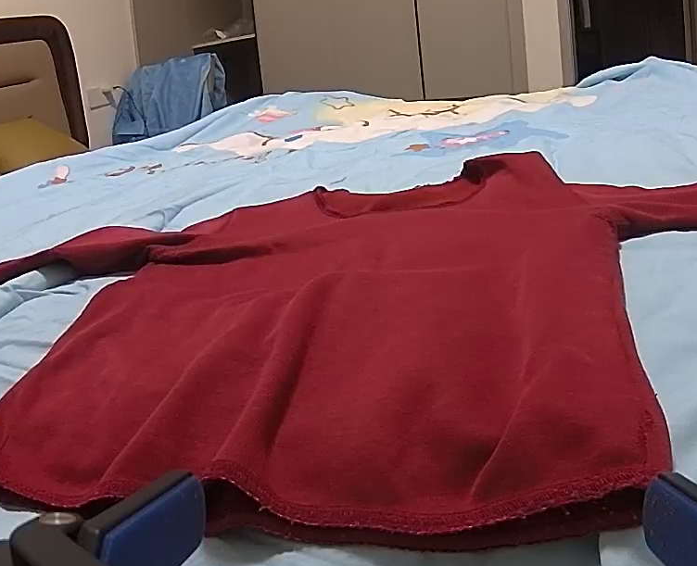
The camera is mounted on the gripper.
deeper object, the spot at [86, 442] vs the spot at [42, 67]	the spot at [42, 67]
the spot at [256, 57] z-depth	3391 millimetres
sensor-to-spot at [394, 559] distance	269 millimetres
